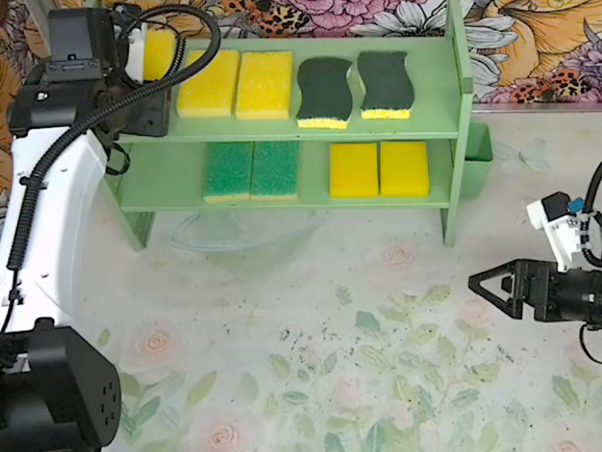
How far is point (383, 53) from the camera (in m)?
0.897
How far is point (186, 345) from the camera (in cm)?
93.4
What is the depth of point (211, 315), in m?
0.961
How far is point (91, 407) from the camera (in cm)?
46.5
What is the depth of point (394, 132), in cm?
82.9
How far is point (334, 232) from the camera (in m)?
1.062
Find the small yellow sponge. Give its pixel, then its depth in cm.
(353, 165), 96.0 cm
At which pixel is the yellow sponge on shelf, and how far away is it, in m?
(404, 165), 0.962 m
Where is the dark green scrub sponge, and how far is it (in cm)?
(388, 96), 84.6 cm
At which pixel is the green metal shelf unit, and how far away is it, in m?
(268, 125), 0.834 m
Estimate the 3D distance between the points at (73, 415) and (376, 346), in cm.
52.3
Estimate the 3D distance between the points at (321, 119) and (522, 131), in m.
0.546
